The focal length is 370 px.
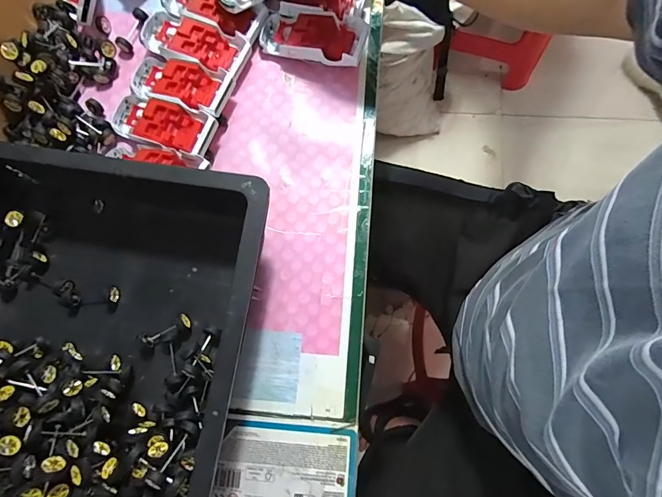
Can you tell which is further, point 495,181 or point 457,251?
point 495,181

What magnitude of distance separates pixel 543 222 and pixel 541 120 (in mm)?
916

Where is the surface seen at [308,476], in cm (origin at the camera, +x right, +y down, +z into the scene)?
(-2.2, 22.3, 35.7)

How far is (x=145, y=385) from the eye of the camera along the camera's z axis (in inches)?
14.61

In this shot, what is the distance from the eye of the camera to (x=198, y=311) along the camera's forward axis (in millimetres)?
391

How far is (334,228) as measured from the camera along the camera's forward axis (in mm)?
410

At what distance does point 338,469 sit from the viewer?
35.9 centimetres

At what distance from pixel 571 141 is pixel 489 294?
100.5cm

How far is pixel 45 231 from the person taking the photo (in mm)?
408

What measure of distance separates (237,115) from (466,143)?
934 mm

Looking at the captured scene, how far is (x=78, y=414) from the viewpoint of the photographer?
1.090 ft

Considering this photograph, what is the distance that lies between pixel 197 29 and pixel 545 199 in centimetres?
49.3

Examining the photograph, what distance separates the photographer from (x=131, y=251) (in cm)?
40.3

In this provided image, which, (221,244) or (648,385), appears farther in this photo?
(221,244)

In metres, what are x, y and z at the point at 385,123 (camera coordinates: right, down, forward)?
(0.162, -0.372, 1.086)

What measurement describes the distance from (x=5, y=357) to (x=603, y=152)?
141.7cm

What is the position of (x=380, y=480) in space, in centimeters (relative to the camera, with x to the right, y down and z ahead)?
(8.2, 38.6, 60.6)

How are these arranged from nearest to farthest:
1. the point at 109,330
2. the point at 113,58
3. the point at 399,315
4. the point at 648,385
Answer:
the point at 648,385 < the point at 109,330 < the point at 113,58 < the point at 399,315

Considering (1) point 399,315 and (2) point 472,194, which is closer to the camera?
(2) point 472,194

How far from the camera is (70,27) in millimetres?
453

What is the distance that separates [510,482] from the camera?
45.9 centimetres

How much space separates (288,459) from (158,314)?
7.89 inches

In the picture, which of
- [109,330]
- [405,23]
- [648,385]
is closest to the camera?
[648,385]
